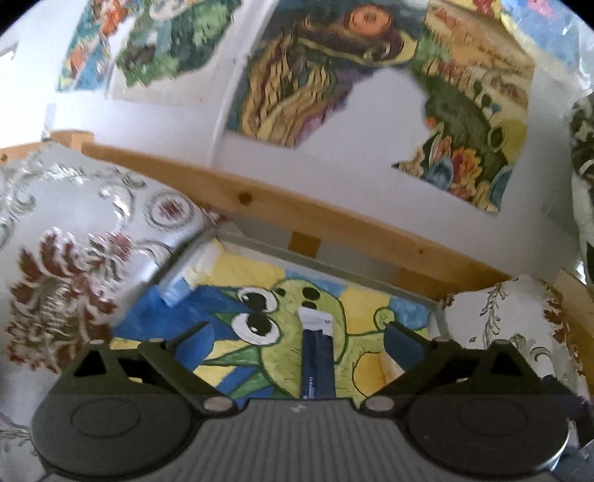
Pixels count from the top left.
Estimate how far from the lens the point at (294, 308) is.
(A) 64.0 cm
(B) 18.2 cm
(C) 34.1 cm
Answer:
(C) 34.1 cm
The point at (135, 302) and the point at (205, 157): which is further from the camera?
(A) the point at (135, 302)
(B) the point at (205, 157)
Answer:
(B) the point at (205, 157)
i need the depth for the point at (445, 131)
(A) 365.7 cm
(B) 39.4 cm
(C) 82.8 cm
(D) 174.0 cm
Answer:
(B) 39.4 cm
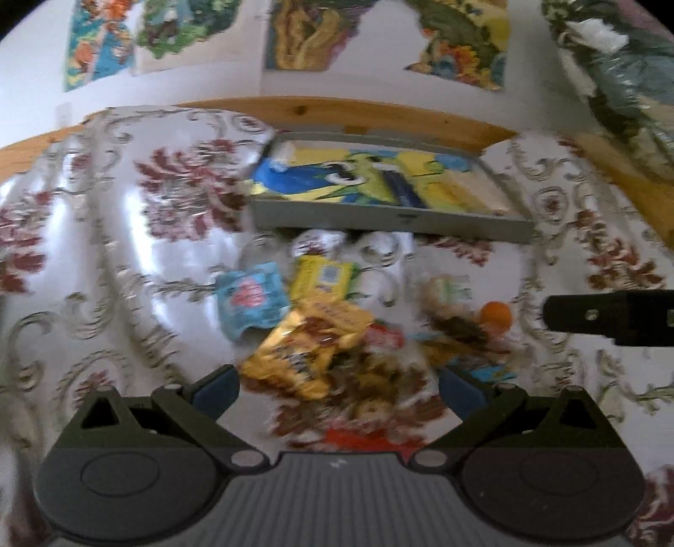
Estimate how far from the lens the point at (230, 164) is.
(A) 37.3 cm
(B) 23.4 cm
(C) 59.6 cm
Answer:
(A) 37.3 cm
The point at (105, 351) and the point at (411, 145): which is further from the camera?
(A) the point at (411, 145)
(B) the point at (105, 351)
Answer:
(A) the point at (411, 145)
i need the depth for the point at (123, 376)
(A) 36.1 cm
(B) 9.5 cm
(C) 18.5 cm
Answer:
(C) 18.5 cm
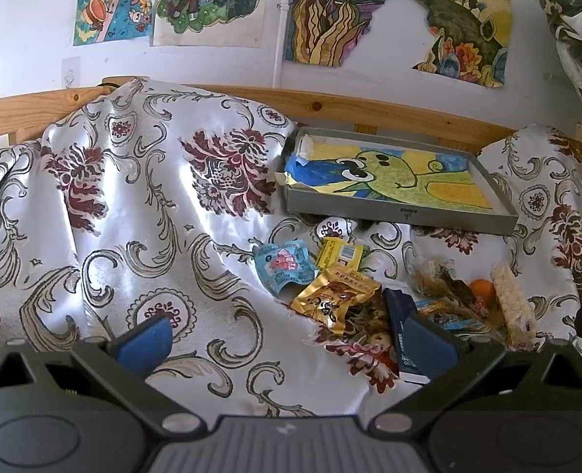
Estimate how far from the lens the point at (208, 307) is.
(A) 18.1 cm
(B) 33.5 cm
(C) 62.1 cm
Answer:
(B) 33.5 cm
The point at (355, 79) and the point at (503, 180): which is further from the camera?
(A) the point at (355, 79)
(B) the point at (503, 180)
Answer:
(A) the point at (355, 79)
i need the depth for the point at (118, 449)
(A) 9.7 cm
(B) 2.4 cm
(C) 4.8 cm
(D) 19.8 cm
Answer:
(C) 4.8 cm
